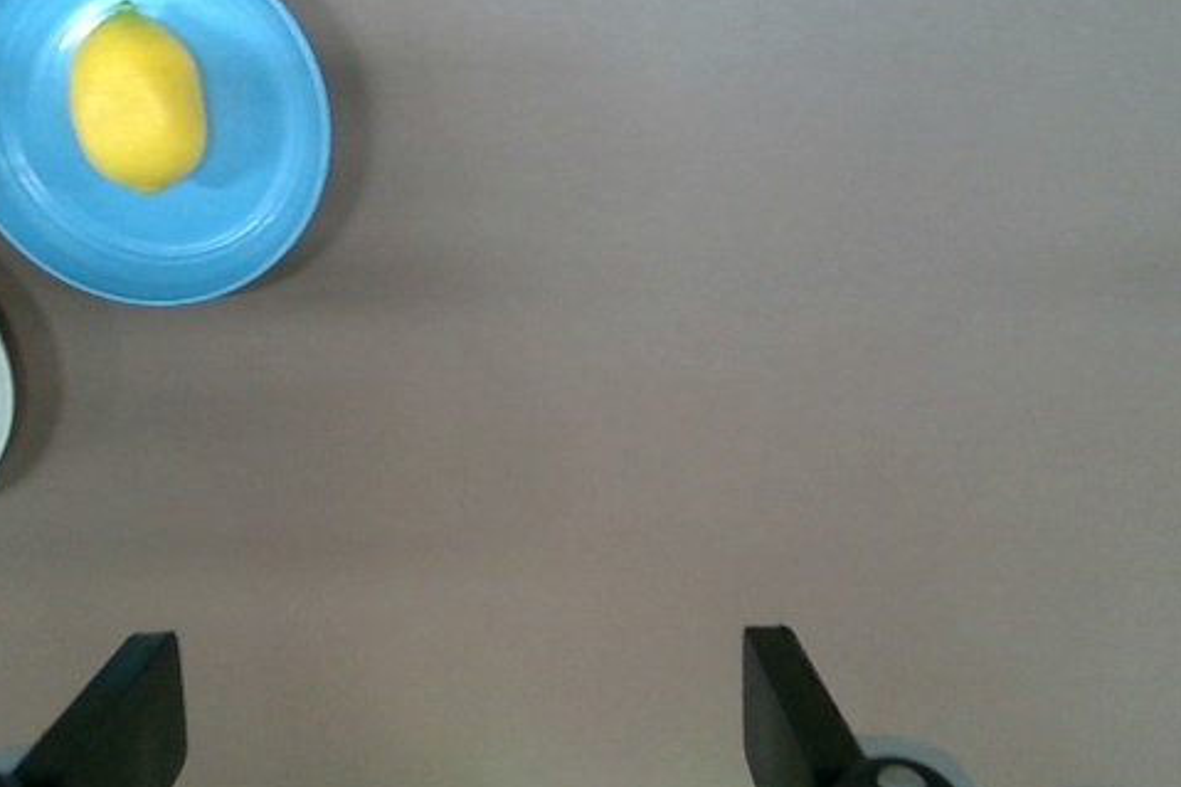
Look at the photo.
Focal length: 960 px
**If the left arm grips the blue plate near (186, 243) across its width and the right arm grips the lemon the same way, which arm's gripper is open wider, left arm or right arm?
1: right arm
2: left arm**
2

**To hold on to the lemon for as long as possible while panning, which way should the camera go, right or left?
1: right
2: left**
2

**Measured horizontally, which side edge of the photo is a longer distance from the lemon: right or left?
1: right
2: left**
1

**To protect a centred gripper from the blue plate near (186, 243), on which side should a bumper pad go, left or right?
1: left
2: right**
1

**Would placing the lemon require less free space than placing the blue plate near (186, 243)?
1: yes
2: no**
1

